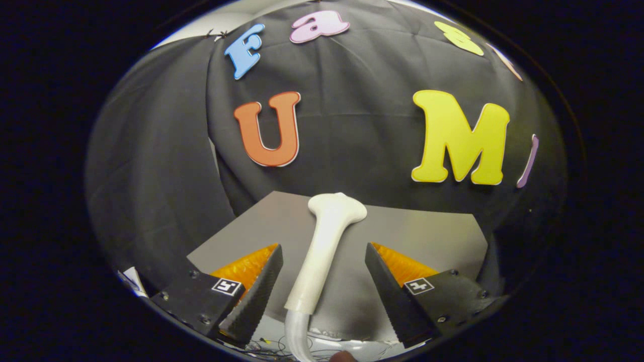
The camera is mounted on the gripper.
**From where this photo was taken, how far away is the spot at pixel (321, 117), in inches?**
17.8 inches.

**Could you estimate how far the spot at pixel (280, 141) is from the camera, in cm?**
I'd estimate 52.6 centimetres.

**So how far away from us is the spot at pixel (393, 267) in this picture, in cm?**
The spot at pixel (393, 267) sits about 9.5 centimetres away.

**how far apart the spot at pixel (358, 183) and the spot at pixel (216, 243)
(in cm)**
About 43.6 centimetres, straight-line.

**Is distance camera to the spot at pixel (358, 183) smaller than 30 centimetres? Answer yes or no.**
No

